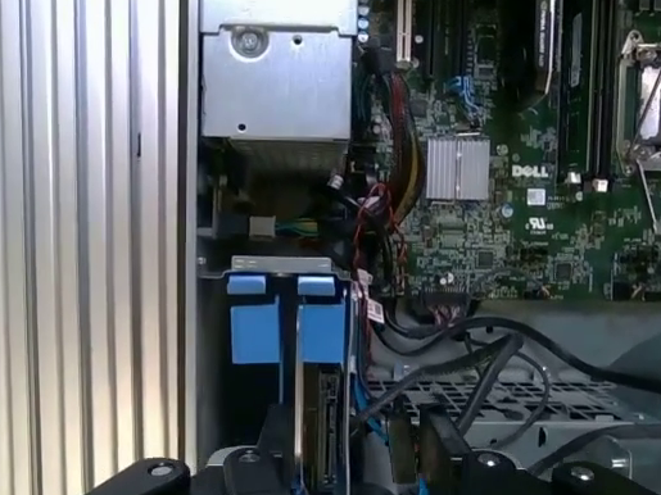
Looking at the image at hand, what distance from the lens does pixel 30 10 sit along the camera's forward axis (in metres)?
0.364

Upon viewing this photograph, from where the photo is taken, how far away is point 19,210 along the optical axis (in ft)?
1.198

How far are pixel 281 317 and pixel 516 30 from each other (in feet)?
0.826

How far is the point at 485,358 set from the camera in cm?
37.7

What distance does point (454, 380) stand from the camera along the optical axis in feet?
1.219

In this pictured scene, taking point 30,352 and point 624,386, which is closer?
point 624,386

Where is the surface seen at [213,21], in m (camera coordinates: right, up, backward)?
(-0.048, 0.094, -0.212)

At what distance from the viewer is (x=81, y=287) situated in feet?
1.208

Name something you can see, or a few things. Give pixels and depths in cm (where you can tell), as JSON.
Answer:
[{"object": "disk", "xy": [324, 428], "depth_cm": 23.1}, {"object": "loose black cables", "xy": [496, 369]}]

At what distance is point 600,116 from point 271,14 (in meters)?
0.257

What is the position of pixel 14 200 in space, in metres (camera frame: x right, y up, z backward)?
(-0.231, 0.034, -0.365)

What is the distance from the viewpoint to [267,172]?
1.025 ft

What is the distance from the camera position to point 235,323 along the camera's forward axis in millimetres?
223

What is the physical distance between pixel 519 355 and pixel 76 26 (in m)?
0.405

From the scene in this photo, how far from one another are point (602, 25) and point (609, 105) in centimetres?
5.6

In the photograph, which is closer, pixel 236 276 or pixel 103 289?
pixel 236 276

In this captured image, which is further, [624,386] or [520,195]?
[520,195]

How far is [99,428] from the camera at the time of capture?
36.5 centimetres
